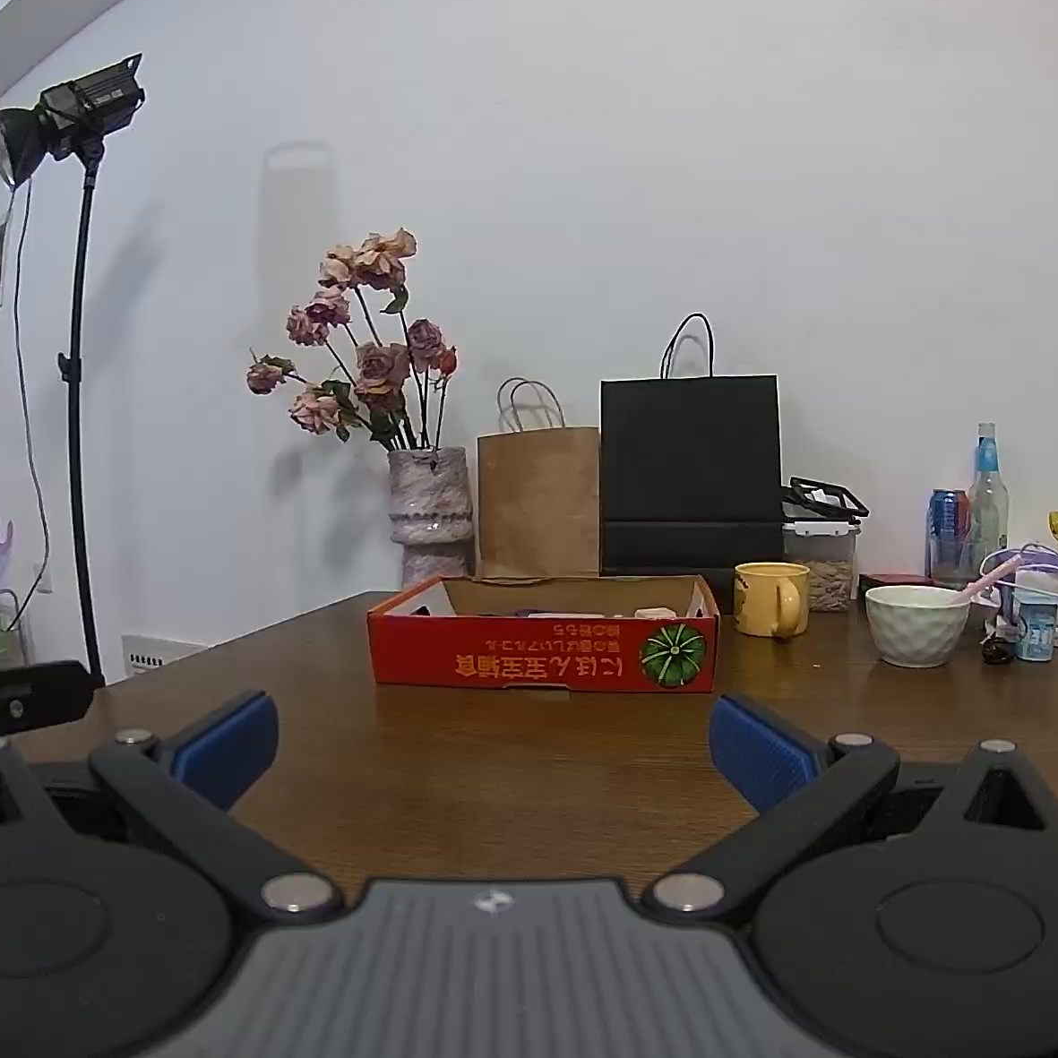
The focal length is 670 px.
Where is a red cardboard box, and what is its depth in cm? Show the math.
Pixel: (451, 631)
Edges: (368, 634), (716, 634)
Span in pixels = 716 - 368 = 348 px
Physical span ~ 32.2 cm
Distance from the camera = focal length * physical span / span in pixels = 670 * 32.2 / 348 = 62.0 cm
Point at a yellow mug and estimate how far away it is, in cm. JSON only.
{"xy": [770, 590], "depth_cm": 73.0}
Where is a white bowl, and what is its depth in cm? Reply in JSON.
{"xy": [915, 627], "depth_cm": 55.5}
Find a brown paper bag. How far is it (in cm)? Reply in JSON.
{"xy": [541, 473], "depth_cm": 100.9}
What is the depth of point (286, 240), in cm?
119.8
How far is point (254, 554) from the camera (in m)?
1.30
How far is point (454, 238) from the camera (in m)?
1.08
